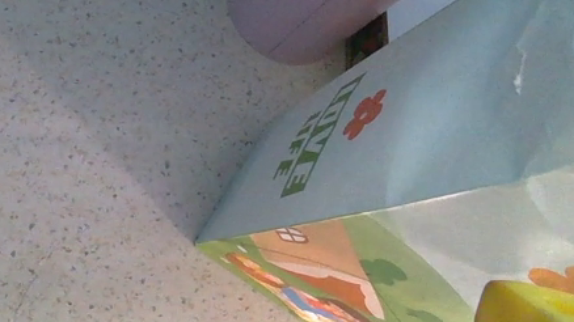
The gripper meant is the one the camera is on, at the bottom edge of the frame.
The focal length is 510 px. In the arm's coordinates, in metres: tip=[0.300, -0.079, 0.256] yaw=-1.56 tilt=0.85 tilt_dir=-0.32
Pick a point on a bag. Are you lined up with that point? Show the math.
Bag: at (467, 160)
Spot straight below the gripper: (87, 291)
Gap right in the image ≈ 0.072 m
Gap up in the image ≈ 0.036 m
Image right, in the arm's axes = (cos(yaw), sin(yaw)) = (cos(-1.56), sin(-1.56)) = (0.011, -1.000)
Image up, in the arm's axes = (-sin(yaw), cos(yaw)) = (1.000, 0.011)
Move = gap right × image right + gap up × image up = 0.072 × (0.011, -1.000) + 0.036 × (1.000, 0.011) = (0.037, -0.072) m
Goal = tip + move = (0.300, -0.079) + (0.037, -0.072) = (0.337, -0.151) m
Length of the move = √(0.037² + (-0.072)²) = 0.081 m
Lined up (within 0.02 m)? 0.081 ≥ 0.02, so no
